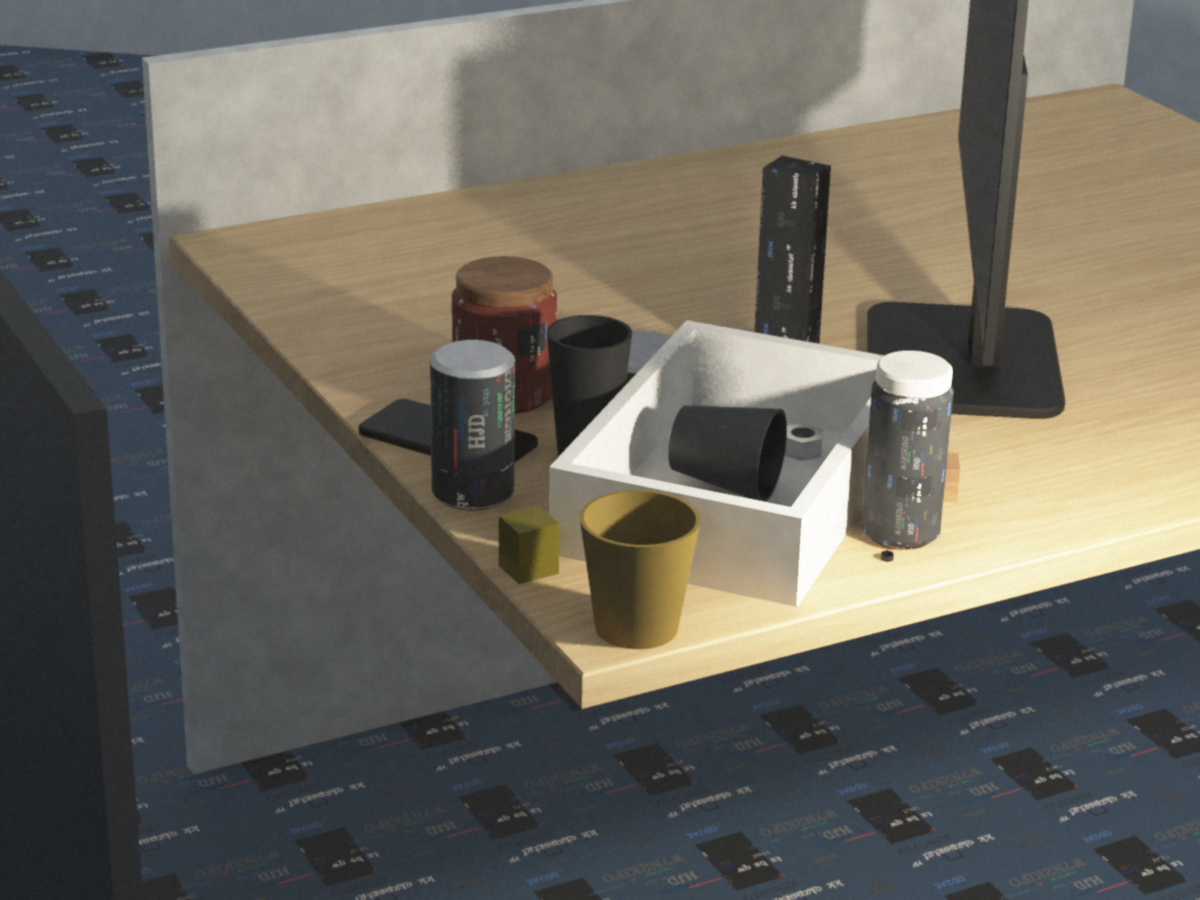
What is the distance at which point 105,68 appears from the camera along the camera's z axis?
16.258 ft

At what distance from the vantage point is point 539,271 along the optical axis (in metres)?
2.159

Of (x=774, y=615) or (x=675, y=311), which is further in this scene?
(x=675, y=311)

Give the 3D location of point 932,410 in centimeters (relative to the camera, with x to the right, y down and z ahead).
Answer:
(25.0, -3.0, 191.2)

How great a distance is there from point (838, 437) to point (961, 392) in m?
0.137

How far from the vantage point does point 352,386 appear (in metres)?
2.213

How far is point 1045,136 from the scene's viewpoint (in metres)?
2.826

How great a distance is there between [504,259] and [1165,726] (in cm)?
114.6

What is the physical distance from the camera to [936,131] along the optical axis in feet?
9.295

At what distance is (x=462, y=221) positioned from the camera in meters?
2.564

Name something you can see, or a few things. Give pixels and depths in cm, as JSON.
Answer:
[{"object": "cup", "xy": [638, 564], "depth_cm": 178.6}, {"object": "block", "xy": [529, 544], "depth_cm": 190.0}]

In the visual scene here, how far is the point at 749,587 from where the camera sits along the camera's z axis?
74.67 inches

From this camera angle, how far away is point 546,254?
249.1cm

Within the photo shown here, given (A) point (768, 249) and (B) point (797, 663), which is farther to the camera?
(B) point (797, 663)

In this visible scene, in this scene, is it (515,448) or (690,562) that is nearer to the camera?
(690,562)

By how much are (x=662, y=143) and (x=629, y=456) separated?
76.4 centimetres

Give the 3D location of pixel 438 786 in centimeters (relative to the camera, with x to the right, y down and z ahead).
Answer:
(-17.7, 36.8, 278.5)

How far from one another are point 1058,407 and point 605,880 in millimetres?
768
